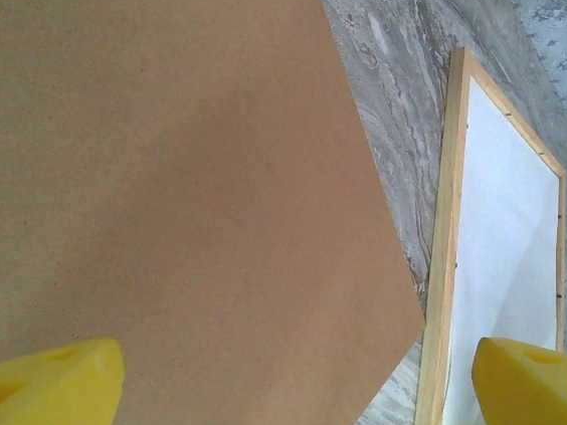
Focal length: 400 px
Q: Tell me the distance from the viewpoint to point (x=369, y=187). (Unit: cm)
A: ~27.8 cm
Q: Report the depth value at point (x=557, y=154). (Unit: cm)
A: ~61.0 cm
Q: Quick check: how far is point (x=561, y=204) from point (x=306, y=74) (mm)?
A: ~517 mm
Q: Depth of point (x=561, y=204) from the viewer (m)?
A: ~0.567 m
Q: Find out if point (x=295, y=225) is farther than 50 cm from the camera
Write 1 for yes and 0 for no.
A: 0
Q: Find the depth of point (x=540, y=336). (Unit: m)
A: ~0.492 m
